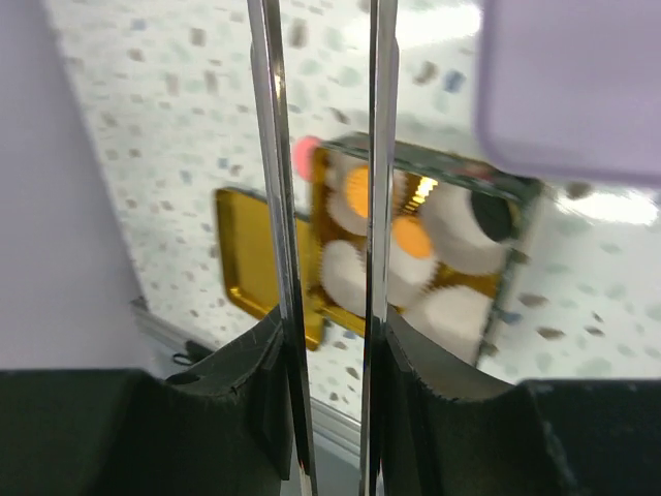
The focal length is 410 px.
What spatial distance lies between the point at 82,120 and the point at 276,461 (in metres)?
0.793

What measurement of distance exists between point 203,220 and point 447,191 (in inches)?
14.62

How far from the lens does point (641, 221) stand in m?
0.255

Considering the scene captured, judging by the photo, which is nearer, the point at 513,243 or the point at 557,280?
the point at 513,243

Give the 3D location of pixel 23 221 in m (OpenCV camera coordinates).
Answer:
(-0.519, -0.054, 0.660)

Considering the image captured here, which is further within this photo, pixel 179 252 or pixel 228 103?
pixel 179 252

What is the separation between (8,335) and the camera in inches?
26.69

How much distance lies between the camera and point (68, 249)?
0.725 meters

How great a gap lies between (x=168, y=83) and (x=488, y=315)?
1.451 ft

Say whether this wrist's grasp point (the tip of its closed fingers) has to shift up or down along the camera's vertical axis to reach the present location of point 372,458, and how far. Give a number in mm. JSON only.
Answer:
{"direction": "down", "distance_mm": 42}

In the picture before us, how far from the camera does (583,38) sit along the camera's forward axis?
0.233 metres

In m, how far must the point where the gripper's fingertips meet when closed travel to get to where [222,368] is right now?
0.073

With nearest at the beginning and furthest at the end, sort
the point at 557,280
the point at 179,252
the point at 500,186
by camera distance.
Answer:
1. the point at 500,186
2. the point at 557,280
3. the point at 179,252

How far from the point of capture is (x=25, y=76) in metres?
0.622

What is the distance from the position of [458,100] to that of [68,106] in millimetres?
677

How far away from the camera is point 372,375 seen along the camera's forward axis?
0.112 metres

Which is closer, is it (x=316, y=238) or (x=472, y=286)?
(x=472, y=286)

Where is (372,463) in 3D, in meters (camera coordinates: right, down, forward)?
(0.010, 0.061, 0.119)

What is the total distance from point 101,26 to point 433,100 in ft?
1.550

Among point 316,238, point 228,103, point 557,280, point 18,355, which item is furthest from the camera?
point 18,355

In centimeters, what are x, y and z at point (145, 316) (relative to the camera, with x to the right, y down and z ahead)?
(-39.9, 12.8, 83.2)

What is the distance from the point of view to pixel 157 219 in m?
0.639

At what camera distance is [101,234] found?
765 mm

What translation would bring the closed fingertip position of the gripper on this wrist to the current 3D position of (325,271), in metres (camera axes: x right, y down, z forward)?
(-0.011, -0.001, 0.256)

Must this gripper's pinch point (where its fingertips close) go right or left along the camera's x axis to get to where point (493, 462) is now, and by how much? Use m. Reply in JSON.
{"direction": "right", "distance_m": 0.017}

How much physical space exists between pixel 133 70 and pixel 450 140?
1.423 feet

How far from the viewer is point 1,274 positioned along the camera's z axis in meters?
0.652
